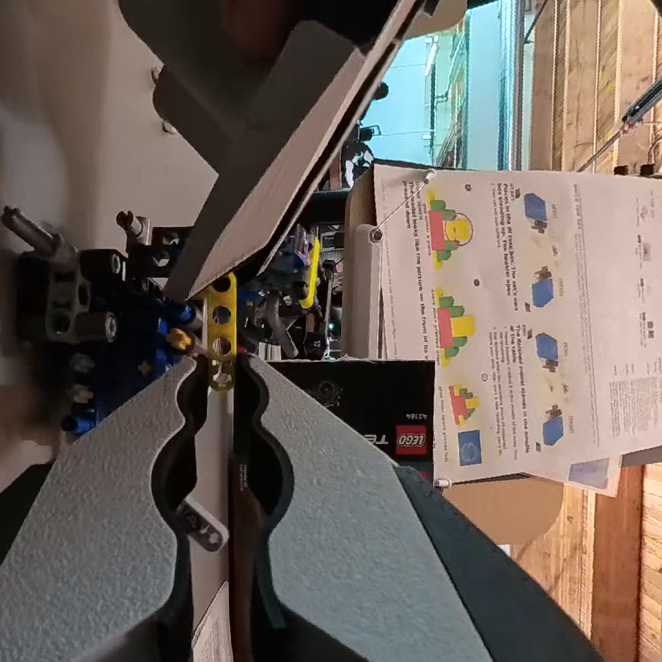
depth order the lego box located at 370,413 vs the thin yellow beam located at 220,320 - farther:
The lego box.
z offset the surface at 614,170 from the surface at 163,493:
557.2 centimeters.
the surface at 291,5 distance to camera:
12.7 centimeters.
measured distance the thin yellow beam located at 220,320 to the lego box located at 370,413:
26.1 centimeters.
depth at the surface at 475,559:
7.9 centimeters.
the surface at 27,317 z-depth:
12.7 centimeters.
